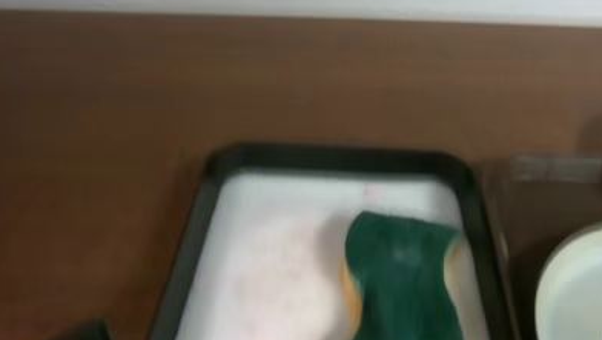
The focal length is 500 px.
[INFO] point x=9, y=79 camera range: 51.6 cm
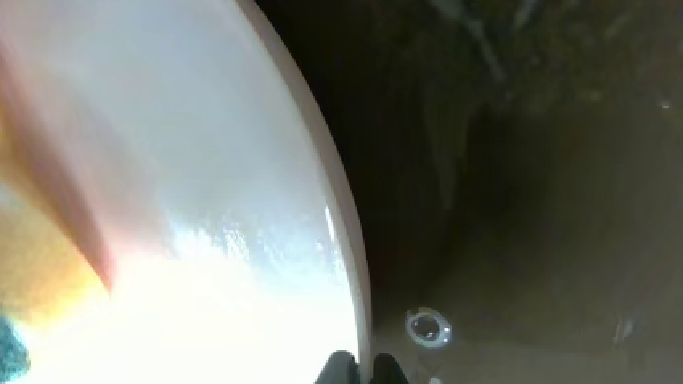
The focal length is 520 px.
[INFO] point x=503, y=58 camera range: 8.3 cm
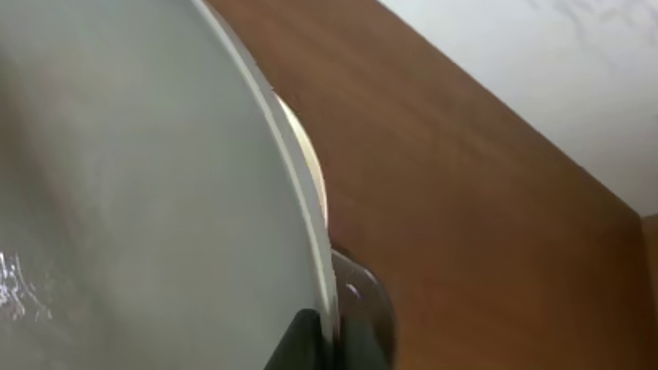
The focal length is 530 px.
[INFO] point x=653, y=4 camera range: 50.9 cm
